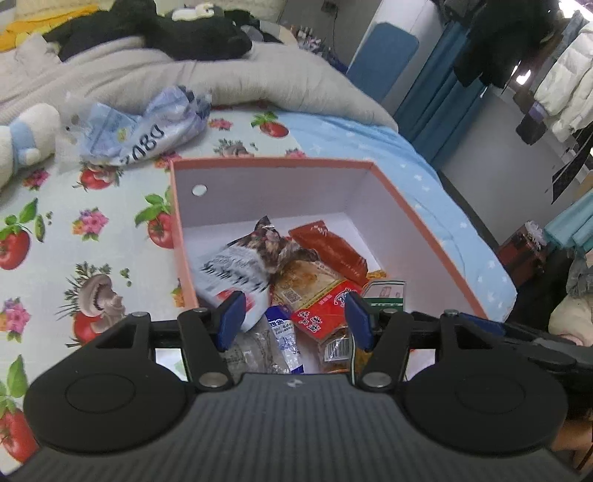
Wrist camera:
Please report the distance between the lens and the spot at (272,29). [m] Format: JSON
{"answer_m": 1.220}
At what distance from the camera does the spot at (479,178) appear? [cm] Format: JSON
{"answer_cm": 184.1}
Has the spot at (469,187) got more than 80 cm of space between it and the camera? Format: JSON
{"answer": true}
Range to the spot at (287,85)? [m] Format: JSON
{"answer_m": 0.634}
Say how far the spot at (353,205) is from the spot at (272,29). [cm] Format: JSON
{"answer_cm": 133.2}
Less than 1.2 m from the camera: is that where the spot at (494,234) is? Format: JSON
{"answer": false}
